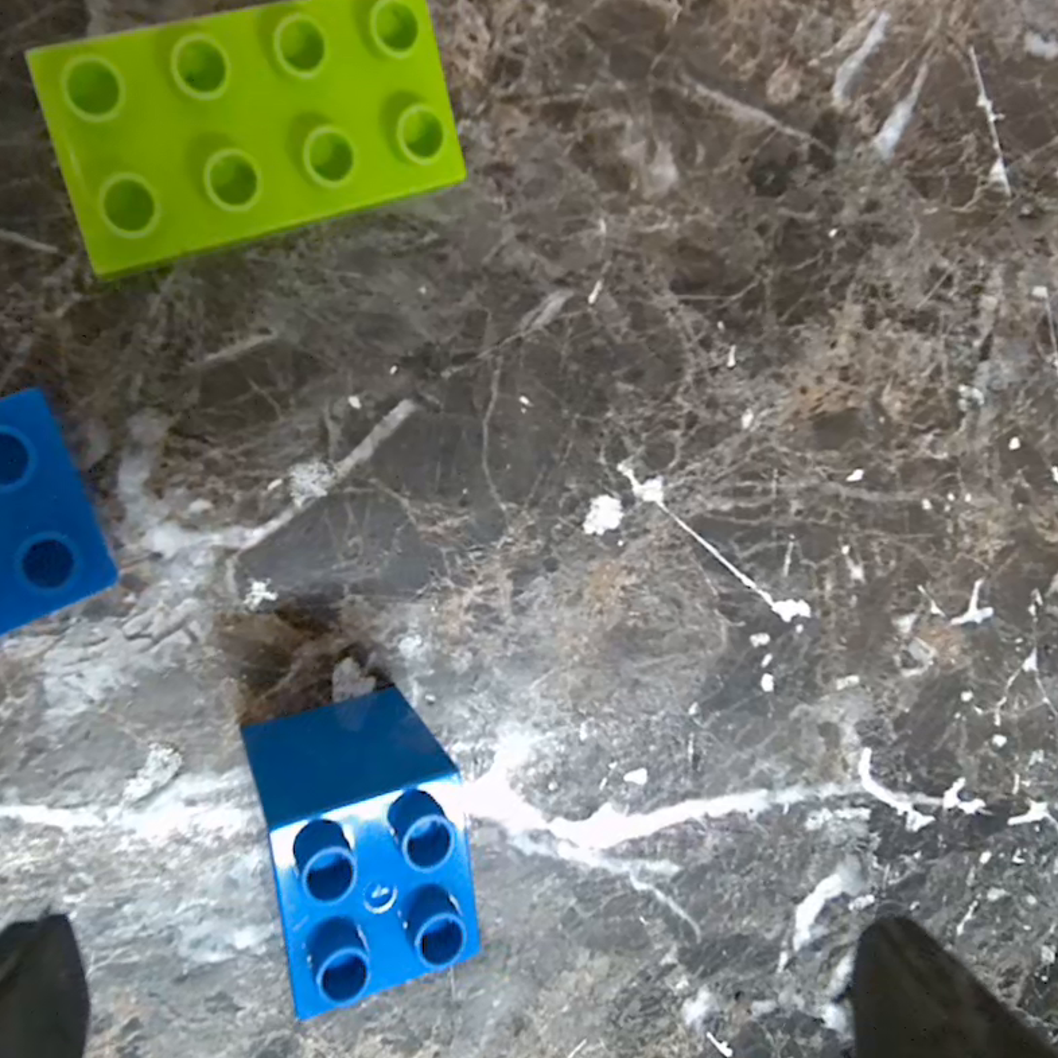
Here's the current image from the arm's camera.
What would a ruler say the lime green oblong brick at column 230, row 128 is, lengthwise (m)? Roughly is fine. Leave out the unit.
0.06
